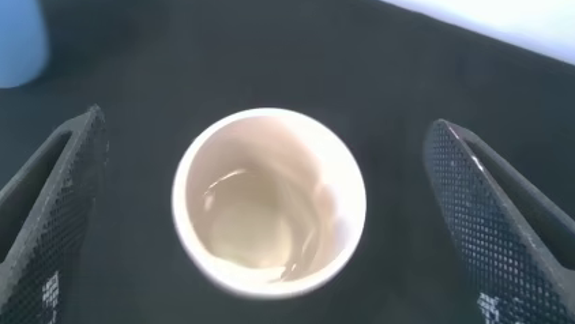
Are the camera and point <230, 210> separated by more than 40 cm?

no

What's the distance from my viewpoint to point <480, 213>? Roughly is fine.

10 cm

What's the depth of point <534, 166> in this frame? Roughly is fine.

33 cm

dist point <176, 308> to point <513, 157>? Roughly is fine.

25 cm

